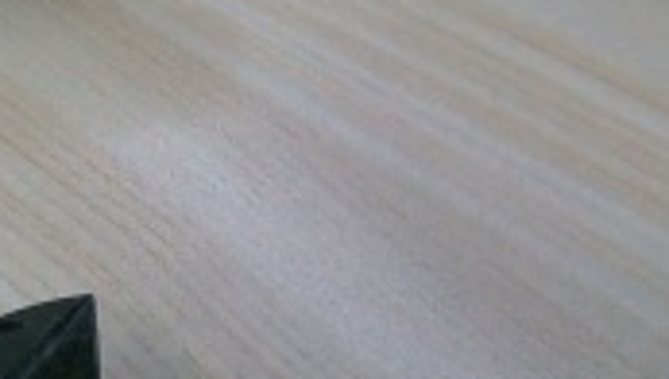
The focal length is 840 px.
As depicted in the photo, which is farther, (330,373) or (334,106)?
(334,106)

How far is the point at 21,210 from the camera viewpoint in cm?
12.2

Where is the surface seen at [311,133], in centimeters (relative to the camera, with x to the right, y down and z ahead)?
(-0.3, -0.8, 13.0)

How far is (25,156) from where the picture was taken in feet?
0.419

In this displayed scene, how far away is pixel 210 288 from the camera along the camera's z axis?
0.114m

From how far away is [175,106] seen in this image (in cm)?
13.3

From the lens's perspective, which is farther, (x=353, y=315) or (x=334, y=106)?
(x=334, y=106)

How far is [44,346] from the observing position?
0.241 ft

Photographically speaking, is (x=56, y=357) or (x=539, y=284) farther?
(x=539, y=284)

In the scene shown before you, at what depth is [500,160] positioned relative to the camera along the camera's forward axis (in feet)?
0.414

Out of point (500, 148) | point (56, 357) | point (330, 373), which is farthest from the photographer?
point (500, 148)

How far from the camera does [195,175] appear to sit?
0.125 m

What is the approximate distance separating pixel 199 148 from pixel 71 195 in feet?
0.065

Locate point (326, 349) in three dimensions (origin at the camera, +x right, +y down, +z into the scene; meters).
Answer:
(-0.001, 0.021, 0.109)

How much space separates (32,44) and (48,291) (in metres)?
0.047

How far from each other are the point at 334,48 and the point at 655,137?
0.171ft

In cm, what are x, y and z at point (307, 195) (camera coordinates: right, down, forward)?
(-0.4, 0.1, 12.3)

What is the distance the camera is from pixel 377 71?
13.6 cm

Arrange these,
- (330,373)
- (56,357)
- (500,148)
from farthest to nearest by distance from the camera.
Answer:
1. (500,148)
2. (330,373)
3. (56,357)

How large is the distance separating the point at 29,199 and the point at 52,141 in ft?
0.035

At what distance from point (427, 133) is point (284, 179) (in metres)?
0.023

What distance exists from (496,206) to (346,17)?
43 mm

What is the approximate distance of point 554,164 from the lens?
0.126 metres
